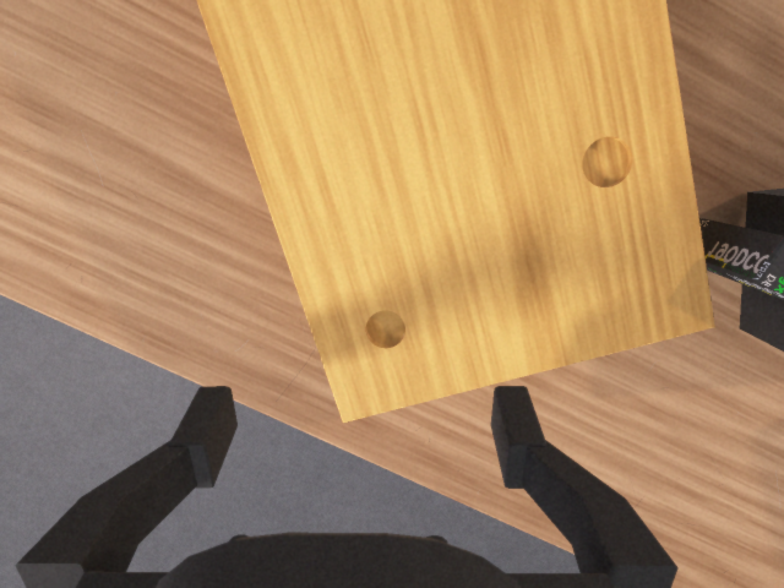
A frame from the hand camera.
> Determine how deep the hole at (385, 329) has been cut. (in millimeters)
4
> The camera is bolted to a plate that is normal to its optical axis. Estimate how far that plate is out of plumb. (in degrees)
75
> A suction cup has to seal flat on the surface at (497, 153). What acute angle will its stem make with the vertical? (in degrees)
0
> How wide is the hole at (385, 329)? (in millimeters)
13
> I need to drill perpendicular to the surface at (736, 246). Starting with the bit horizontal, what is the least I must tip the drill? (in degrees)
0
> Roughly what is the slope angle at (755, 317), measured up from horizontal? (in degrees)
90
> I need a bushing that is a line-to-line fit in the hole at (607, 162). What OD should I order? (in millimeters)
15
